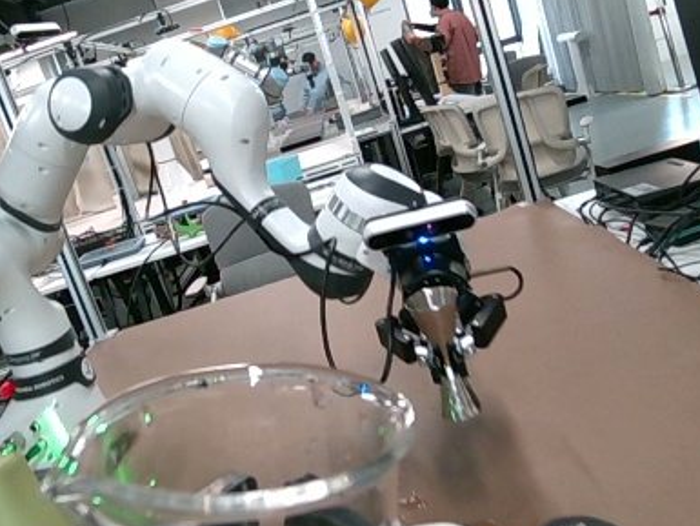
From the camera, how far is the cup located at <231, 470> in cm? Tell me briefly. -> Roughly 14.8 cm from the viewpoint.
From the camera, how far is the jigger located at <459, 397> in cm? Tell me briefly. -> Roughly 76.3 cm from the viewpoint.
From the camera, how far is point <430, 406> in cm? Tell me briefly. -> Roughly 94.6 cm from the viewpoint.
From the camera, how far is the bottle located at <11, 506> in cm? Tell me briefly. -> Roughly 57.0 cm from the viewpoint.
